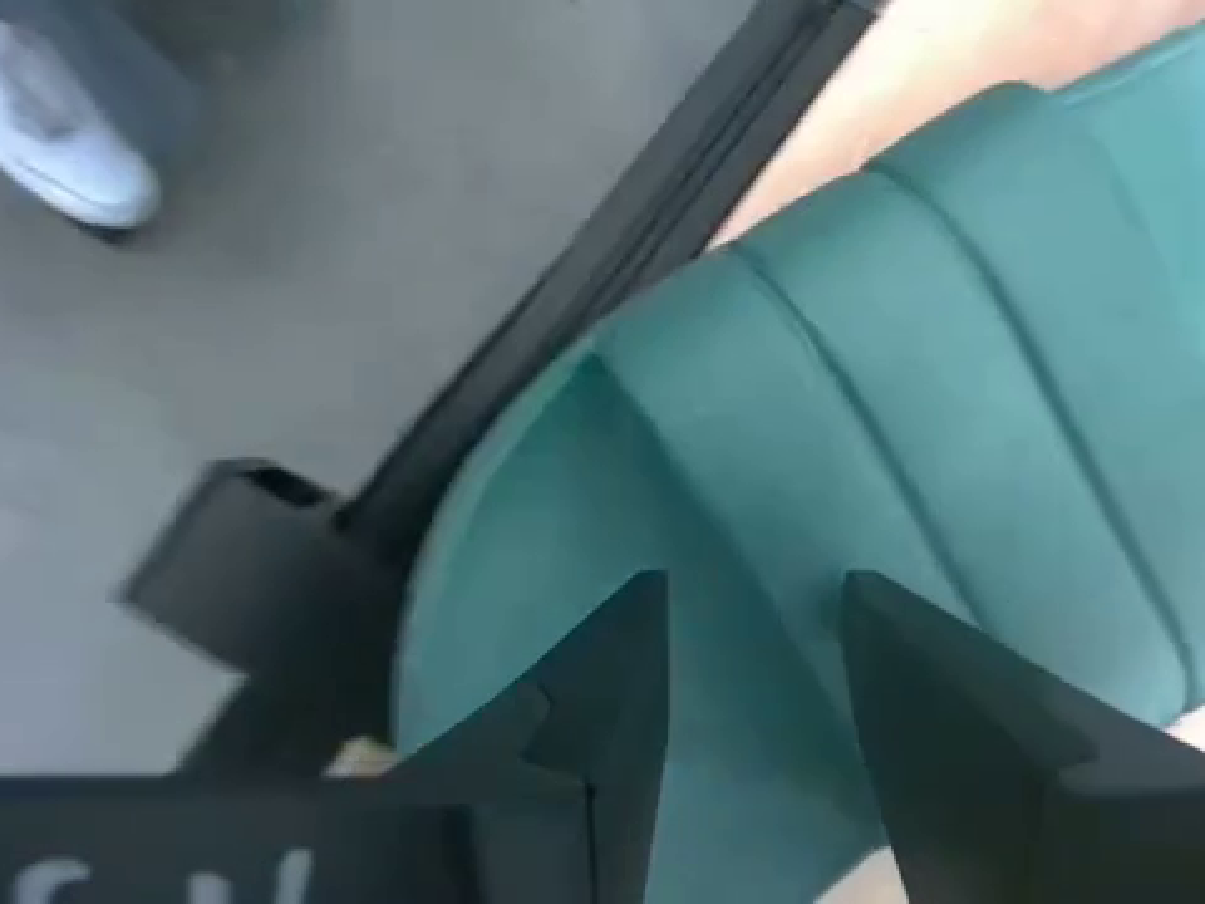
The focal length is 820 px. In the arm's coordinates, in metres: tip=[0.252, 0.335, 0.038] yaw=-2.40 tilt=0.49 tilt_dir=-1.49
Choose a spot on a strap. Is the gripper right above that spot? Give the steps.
Strap: at (1000, 377)
Going straight down, the gripper lands at: (753, 587)
Gap right in the picture ≈ 0.037 m
Gap up in the picture ≈ 0.030 m
Picture right, in the arm's axes = (cos(yaw), sin(yaw)) = (cos(-2.40), sin(-2.40)) = (-0.737, -0.675)
Picture up, in the arm's axes = (-sin(yaw), cos(yaw)) = (0.675, -0.737)
Move = gap right × picture right + gap up × picture up = 0.037 × (-0.737, -0.675) + 0.030 × (0.675, -0.737) = (-0.007, -0.047) m
Target = tip + move = (0.252, 0.335) + (-0.007, -0.047) = (0.245, 0.288) m
Length of the move = √((-0.007)² + (-0.047)²) = 0.048 m
Lined up (within 0.02 m)? 0.048 ≥ 0.02, so no
